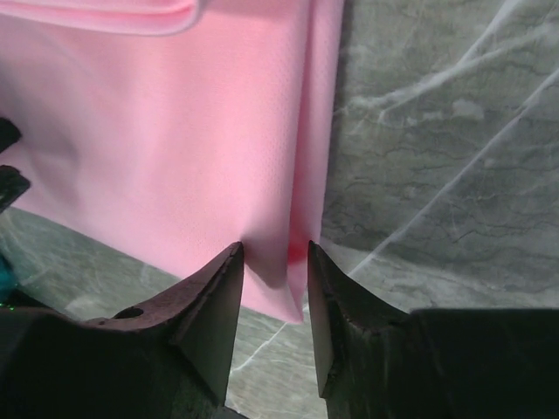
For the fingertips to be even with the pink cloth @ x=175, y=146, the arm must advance 3 cm.
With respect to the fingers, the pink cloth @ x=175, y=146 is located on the left.
